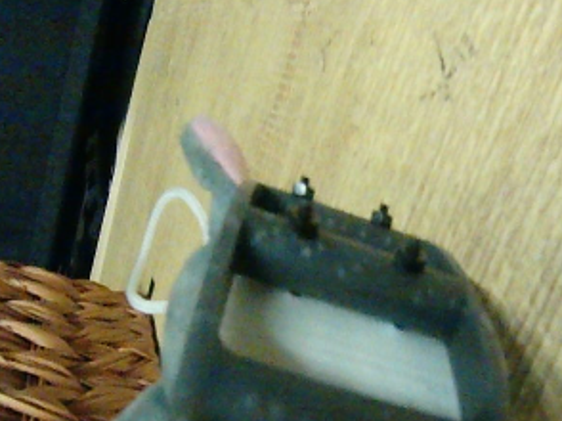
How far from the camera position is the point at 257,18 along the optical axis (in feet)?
0.871

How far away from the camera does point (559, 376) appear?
2.89 inches

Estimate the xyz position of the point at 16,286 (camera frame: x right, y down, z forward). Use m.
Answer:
(-0.133, 0.039, 0.275)

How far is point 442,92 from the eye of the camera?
11.4 centimetres

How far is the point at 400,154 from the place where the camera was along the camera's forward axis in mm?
123

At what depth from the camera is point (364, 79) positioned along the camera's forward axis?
5.82 inches

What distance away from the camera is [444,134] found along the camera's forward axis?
0.111 m

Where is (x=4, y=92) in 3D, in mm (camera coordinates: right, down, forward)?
(-338, -137, 697)

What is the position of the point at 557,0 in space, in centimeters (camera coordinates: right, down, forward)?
(4.5, -3.4, 9.4)

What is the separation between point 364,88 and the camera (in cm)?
14.8

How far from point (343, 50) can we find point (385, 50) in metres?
0.027

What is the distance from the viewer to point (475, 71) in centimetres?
10.7

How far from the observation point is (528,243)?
0.084 m

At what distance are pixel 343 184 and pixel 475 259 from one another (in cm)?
5.6
